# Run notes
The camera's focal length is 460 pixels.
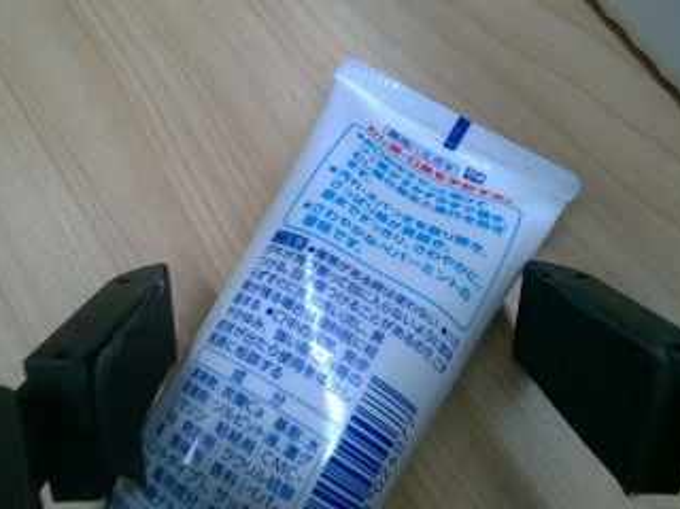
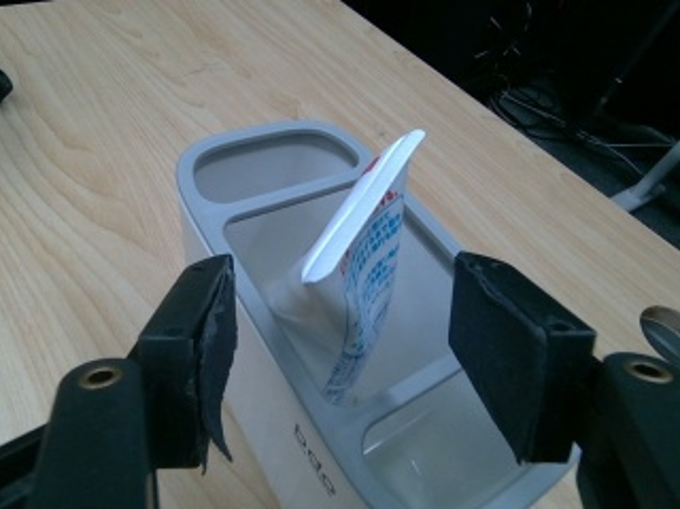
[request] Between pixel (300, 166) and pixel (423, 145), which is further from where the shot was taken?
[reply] pixel (423, 145)
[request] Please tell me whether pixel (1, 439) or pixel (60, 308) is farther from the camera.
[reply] pixel (60, 308)
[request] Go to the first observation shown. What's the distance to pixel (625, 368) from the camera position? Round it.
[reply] 7 centimetres
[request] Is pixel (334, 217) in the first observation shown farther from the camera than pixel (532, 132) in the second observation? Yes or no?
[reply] no
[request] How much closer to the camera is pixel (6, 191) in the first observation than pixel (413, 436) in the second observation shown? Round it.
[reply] 10 centimetres
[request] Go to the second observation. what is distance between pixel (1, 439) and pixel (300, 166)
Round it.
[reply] 18 centimetres
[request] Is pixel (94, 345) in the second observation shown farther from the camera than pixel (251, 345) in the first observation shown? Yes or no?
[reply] yes
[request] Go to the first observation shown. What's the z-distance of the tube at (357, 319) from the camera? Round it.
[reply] 9 centimetres
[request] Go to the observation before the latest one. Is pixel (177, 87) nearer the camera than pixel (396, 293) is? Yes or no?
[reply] no
